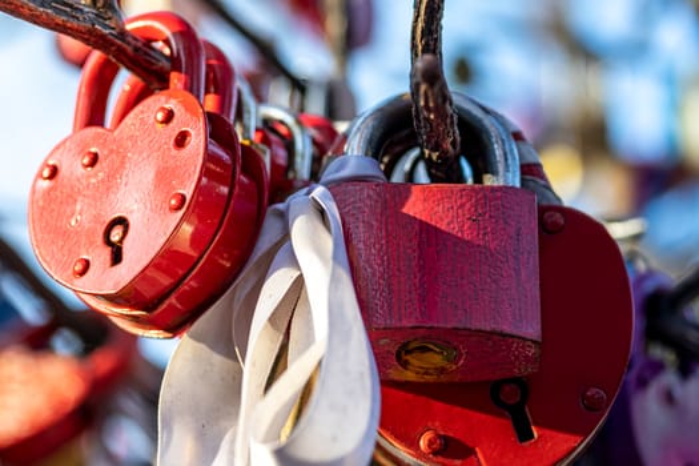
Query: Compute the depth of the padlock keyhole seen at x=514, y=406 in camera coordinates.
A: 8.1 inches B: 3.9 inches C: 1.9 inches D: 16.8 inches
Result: D
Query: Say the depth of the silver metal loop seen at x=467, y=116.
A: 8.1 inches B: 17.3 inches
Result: B
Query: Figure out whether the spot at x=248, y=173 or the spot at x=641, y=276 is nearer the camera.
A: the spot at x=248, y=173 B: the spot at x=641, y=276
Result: A
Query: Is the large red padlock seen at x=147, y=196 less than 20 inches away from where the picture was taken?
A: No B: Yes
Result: B
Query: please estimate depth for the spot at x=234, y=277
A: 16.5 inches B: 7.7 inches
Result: A
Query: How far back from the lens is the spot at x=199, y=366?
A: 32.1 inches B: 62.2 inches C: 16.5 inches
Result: C
